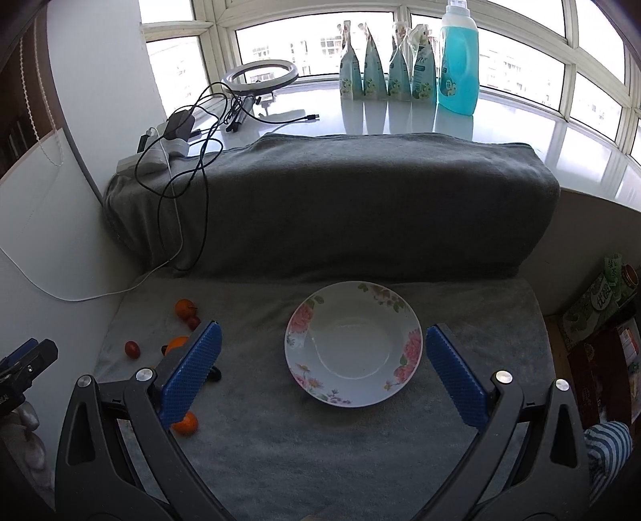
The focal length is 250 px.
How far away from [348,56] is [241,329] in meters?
0.632

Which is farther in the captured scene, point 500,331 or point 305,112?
point 305,112

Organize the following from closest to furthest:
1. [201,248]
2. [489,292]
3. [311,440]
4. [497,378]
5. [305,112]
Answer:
1. [497,378]
2. [311,440]
3. [489,292]
4. [201,248]
5. [305,112]

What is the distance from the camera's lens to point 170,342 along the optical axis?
342mm

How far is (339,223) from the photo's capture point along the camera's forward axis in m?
0.339

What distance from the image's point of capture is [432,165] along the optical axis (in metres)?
0.263

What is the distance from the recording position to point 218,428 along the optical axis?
249mm

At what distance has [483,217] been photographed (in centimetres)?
29.1

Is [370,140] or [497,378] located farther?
[370,140]

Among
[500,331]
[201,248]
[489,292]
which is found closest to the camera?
[500,331]

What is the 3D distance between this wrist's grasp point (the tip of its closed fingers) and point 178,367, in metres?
0.079

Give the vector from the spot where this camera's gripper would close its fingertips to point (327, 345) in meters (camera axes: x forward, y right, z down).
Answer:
(0.189, 0.006, 0.089)

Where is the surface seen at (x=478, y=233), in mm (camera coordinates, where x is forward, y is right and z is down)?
(310, 230, -29)

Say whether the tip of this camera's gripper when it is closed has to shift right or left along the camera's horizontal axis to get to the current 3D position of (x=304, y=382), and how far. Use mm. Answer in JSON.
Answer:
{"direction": "left", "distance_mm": 22}

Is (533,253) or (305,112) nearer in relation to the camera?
(533,253)

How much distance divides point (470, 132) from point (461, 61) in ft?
0.609

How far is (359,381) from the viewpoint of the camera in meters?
0.277

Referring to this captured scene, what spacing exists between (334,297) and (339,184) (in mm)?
157

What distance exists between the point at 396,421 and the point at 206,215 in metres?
0.369

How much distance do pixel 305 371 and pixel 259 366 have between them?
73mm

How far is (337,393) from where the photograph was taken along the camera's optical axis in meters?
0.261

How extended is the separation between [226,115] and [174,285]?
397mm

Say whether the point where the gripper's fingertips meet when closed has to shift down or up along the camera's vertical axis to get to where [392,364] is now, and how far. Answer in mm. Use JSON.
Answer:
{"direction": "down", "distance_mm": 105}

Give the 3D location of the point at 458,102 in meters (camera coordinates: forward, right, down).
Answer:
(0.430, 0.318, -0.348)

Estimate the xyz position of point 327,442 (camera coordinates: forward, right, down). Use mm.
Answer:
(233, 7, 228)

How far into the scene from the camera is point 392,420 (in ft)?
0.793

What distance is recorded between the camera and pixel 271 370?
0.308 m
